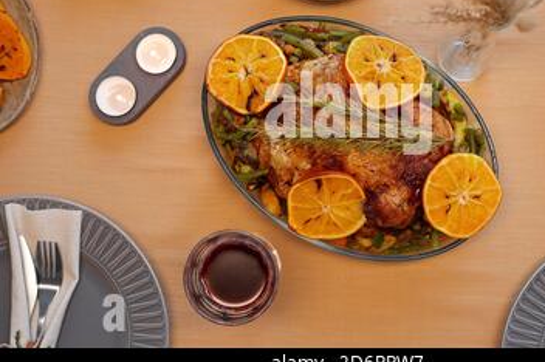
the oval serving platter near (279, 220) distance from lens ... 1176 mm
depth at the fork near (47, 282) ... 1171 mm
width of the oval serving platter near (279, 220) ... 237 mm
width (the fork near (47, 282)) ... 26 mm
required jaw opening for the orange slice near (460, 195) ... 76 mm
